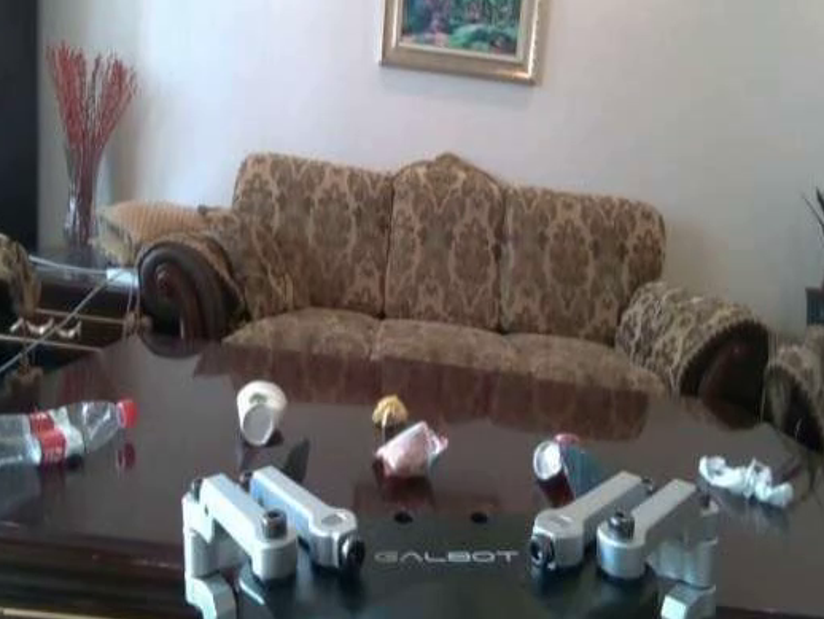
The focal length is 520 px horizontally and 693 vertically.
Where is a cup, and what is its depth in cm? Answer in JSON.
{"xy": [261, 401], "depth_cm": 89.0}
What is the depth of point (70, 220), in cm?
259.0
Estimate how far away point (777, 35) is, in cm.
265.2
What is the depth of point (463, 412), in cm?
116.0
